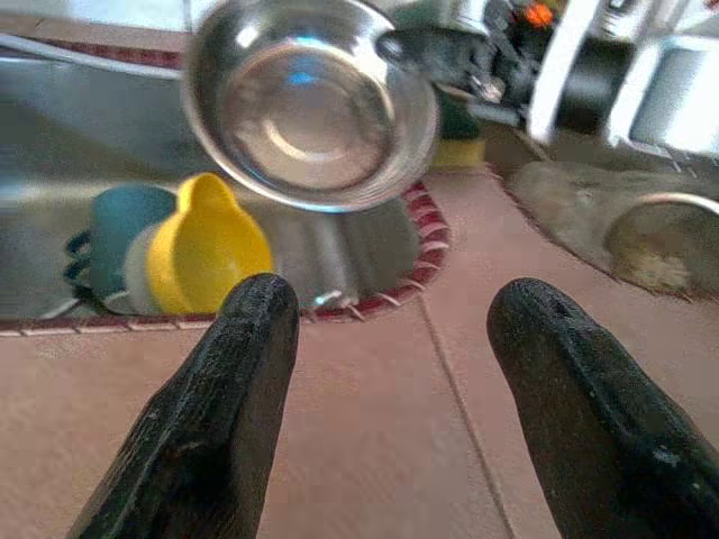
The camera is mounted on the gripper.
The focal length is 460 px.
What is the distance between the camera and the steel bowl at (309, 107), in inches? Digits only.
11.2
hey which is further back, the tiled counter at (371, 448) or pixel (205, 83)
pixel (205, 83)
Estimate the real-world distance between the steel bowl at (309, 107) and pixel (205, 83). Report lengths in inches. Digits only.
2.5
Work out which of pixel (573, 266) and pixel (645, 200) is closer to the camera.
pixel (573, 266)
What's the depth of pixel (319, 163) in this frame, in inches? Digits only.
10.9
